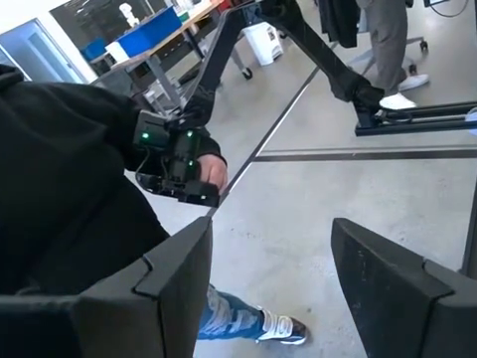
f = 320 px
<question>Would the gripper still be short of the dark hoodie at (38, 180) after advancing 0.6 m in the direction it points? Answer yes or no.</question>
<answer>No.</answer>
<question>Left or right: which way must the jaws travel to line up with the dark hoodie at (38, 180)?</question>
<answer>left</answer>
